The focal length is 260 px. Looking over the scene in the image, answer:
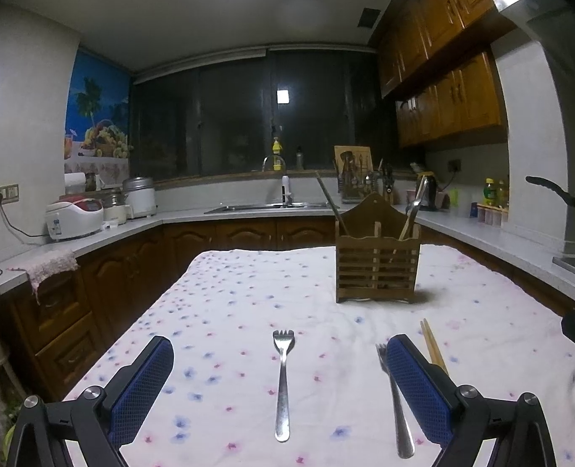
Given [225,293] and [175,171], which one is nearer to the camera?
[225,293]

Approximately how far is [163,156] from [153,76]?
0.880 metres

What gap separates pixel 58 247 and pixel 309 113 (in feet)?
6.733

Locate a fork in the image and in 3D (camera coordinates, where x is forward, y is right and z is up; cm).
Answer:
(282, 385), at (24.5, -0.4, -16.3)

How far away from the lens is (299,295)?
0.480 m

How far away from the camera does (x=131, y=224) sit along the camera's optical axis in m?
1.366

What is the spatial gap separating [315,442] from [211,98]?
247.5 cm

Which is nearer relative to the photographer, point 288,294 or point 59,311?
point 288,294

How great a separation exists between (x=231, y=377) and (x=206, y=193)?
193.9cm

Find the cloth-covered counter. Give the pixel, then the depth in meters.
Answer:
[233, 303], 0.450 meters

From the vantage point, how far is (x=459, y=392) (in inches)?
2.20

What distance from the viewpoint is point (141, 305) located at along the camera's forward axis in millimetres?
1218

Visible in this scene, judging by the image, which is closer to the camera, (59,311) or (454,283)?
(454,283)

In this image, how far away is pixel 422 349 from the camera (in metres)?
0.286

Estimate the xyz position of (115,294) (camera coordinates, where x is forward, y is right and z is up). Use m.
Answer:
(1.008, -0.813, -0.266)

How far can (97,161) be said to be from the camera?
161.6cm

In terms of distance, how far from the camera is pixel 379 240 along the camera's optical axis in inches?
16.44

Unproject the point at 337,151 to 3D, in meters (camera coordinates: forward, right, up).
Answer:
(1.853, 0.373, 0.618)

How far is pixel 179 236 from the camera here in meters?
1.511
